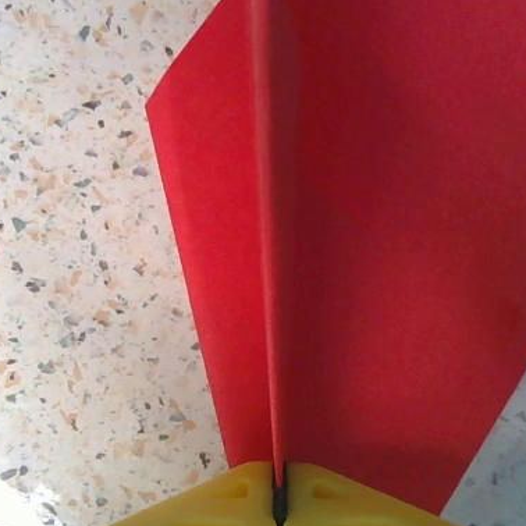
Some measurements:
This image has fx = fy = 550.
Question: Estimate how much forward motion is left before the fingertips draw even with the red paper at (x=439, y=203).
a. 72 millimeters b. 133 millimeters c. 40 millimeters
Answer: c. 40 millimeters

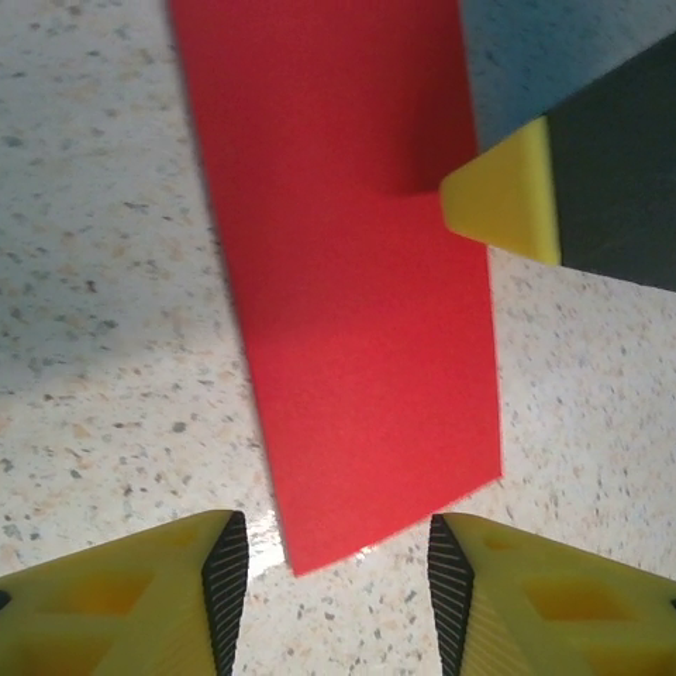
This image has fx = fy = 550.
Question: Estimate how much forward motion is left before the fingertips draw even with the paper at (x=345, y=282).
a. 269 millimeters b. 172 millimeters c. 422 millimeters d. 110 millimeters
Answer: d. 110 millimeters

